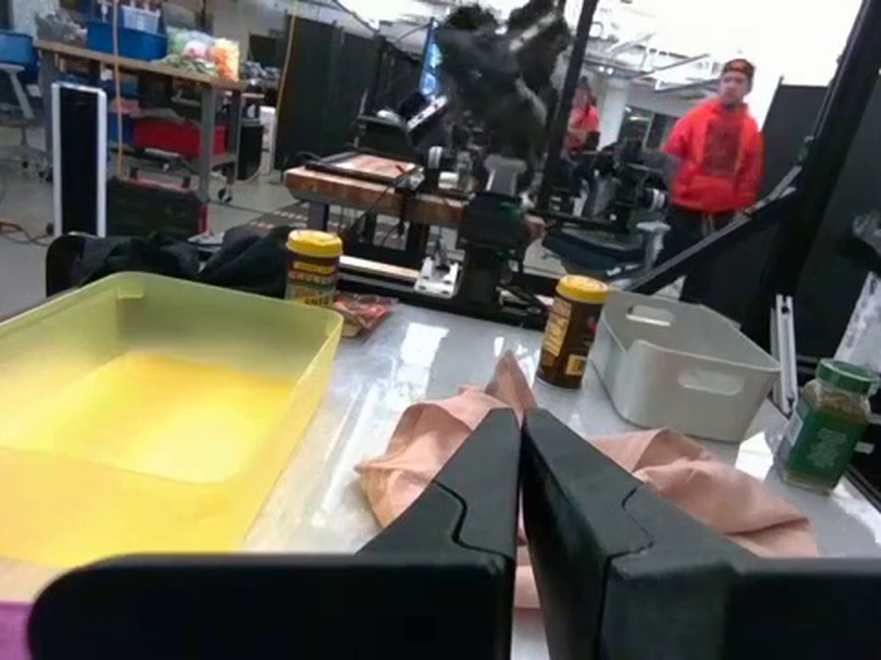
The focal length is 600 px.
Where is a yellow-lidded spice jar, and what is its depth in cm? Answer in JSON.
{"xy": [580, 294], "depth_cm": 58.7}
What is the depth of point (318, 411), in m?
0.478
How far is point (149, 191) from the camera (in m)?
3.405
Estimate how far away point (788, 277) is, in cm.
74.8
